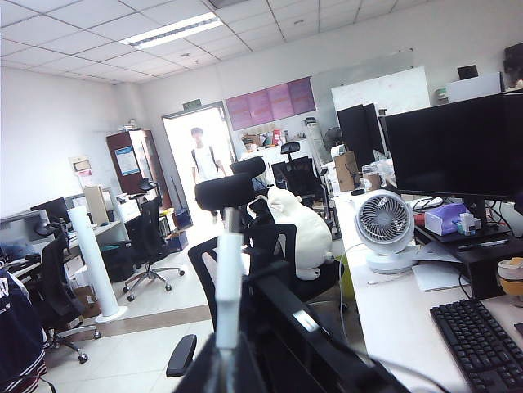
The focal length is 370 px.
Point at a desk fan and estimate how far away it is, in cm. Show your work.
Pixel: (384, 217)
Opposite edges: (382, 189), (388, 273)
Apparent size = sqrt((388 - 382)**2 + (273 - 189)**2) = 84 px
Physical size ~ 32.4 cm
Depth = focal length * physical size / apparent size = 370 * 32.4 / 84 = 142.7 cm
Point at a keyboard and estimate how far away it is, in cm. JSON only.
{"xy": [487, 355], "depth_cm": 83.8}
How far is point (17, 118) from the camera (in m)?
4.223
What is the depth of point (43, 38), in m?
3.821
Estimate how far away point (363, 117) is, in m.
3.345
